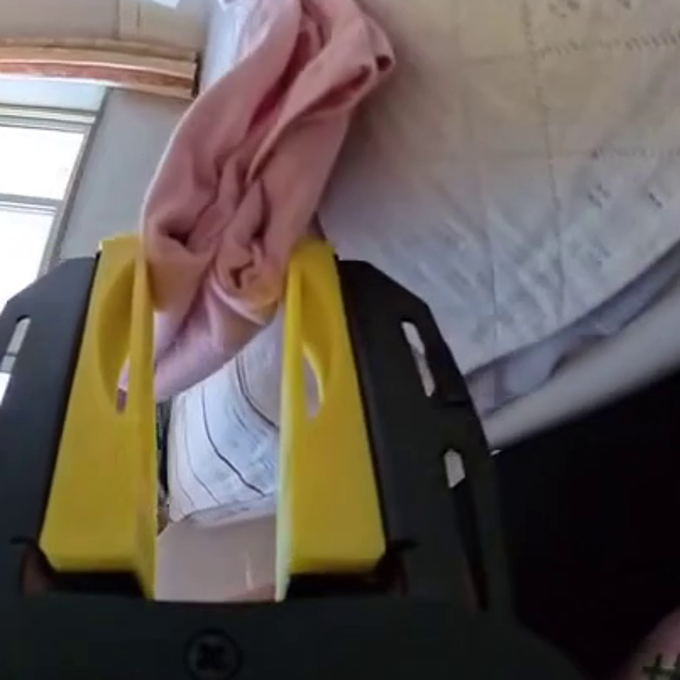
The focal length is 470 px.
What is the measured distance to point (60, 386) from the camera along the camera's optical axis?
0.071 meters

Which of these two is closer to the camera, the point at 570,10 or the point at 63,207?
the point at 570,10

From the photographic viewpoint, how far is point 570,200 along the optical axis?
4.62 inches

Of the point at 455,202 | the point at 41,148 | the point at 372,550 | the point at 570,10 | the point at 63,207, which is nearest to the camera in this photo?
the point at 372,550

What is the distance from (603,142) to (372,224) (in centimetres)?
8.6

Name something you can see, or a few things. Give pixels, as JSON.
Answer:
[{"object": "light pink short sleeve", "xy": [266, 136]}, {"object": "bedspread", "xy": [630, 34]}]

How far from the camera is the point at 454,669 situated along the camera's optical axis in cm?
5.0

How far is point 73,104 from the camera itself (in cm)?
183.5

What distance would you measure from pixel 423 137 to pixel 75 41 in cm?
227.6

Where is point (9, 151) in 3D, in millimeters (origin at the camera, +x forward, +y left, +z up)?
(1699, 1486, 870)

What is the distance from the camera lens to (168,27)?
1.788 meters

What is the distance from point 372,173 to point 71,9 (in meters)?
2.345

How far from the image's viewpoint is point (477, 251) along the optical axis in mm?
146

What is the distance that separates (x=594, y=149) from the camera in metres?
0.105

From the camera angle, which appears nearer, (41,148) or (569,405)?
(569,405)

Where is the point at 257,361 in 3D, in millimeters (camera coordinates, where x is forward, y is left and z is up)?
(311, 54, -14)

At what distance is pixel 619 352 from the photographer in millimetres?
160

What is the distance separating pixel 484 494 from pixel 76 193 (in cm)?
188.2
